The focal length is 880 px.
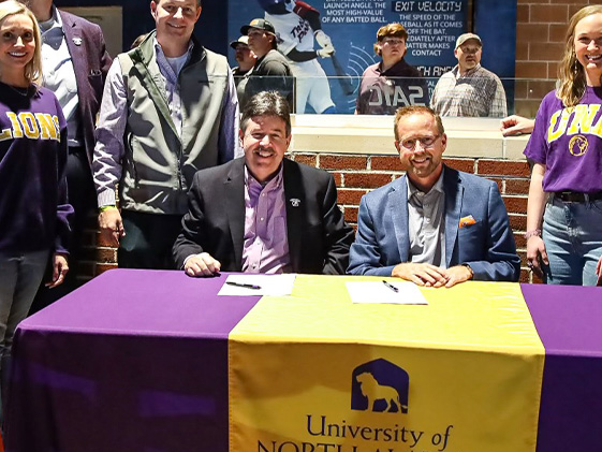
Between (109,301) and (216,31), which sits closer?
(109,301)

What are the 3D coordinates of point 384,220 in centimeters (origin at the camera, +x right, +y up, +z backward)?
(26, 2, -278)

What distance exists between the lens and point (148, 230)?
3.14 meters

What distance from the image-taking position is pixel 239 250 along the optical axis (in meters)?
2.86

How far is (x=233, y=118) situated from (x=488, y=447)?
162 centimetres

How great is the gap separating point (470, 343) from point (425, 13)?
13.2ft

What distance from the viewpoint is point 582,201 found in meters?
2.79

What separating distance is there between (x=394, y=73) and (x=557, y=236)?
2.63 m

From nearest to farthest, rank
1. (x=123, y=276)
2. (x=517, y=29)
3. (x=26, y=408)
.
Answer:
(x=26, y=408)
(x=123, y=276)
(x=517, y=29)

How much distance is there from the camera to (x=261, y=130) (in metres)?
2.81

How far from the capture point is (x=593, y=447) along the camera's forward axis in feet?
6.34

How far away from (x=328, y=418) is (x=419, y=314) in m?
0.38

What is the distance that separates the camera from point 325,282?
8.35ft

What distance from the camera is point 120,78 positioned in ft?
10.1

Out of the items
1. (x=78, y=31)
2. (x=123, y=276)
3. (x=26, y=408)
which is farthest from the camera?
(x=78, y=31)

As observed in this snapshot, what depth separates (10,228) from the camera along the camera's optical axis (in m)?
2.85

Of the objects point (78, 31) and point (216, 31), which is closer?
point (78, 31)

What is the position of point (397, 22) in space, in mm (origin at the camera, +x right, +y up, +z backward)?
(620, 1313, -5668)

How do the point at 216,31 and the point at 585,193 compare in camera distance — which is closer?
the point at 585,193

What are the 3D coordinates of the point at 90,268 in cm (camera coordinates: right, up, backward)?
(-83, -17, -343)

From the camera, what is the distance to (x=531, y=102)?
315 centimetres

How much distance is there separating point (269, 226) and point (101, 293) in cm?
68

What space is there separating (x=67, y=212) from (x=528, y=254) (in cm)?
156
